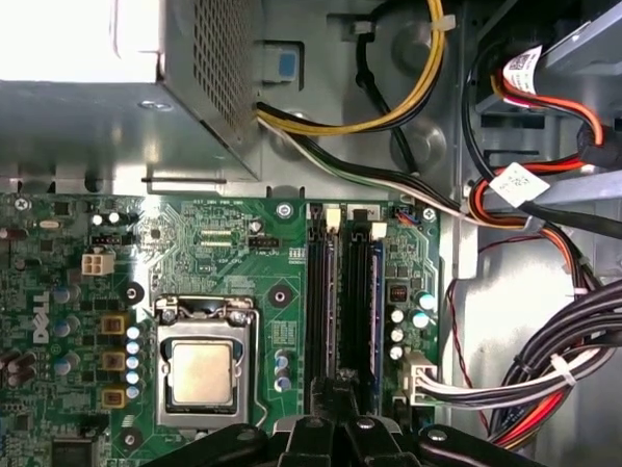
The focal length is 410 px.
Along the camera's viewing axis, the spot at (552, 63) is 0.15 metres out.
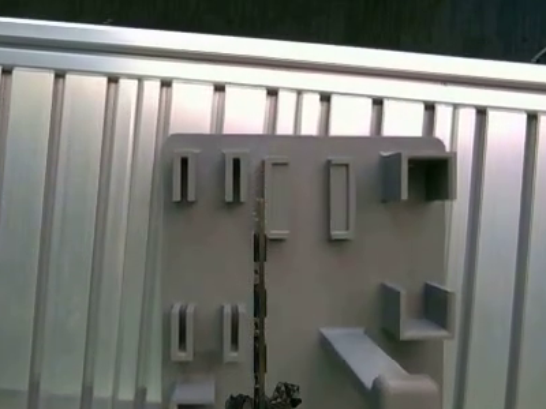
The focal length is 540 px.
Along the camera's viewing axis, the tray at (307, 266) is 0.40 metres out.
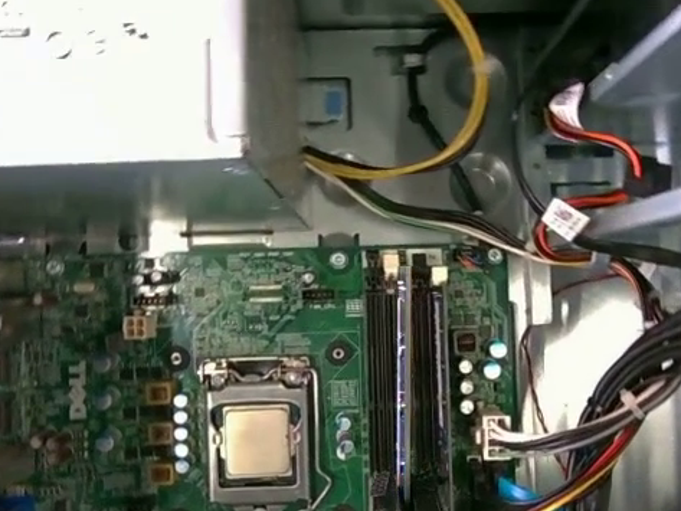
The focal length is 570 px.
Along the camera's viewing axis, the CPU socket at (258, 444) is 0.26 metres out.
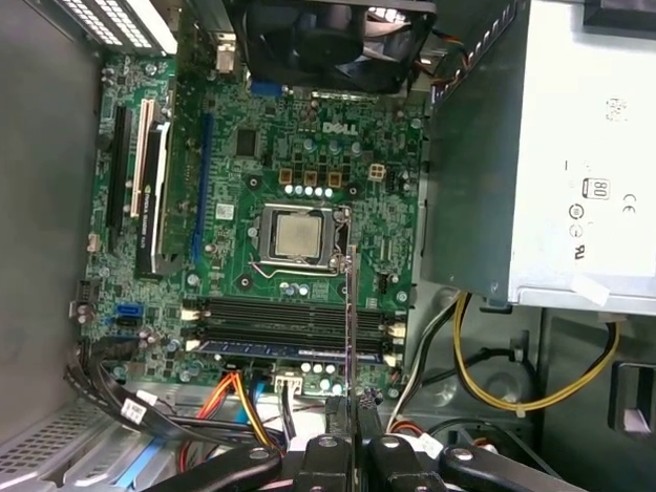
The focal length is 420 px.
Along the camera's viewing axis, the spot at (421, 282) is 0.32 metres out.
